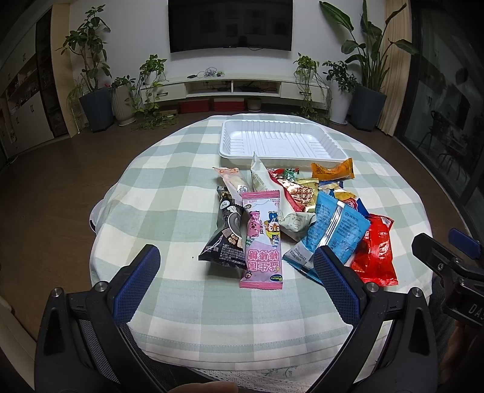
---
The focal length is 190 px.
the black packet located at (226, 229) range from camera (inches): 8.1
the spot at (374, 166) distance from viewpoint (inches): 15.2
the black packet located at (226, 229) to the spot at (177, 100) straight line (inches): 81.5
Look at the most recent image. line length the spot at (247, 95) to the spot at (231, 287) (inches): 80.5
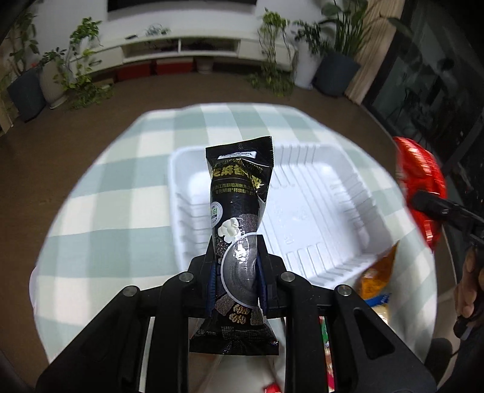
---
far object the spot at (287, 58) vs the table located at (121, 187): spot at (287, 58)
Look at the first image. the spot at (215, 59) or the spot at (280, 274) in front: spot at (280, 274)
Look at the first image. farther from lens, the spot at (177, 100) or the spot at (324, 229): spot at (177, 100)
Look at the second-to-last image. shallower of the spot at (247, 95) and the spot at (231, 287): spot at (231, 287)
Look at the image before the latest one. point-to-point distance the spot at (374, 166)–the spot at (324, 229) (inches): 13.4
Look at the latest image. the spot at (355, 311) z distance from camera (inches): 2.0
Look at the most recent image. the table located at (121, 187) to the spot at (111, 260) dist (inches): 3.8
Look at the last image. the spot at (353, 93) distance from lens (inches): 70.0
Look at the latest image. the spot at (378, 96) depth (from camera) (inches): 68.2
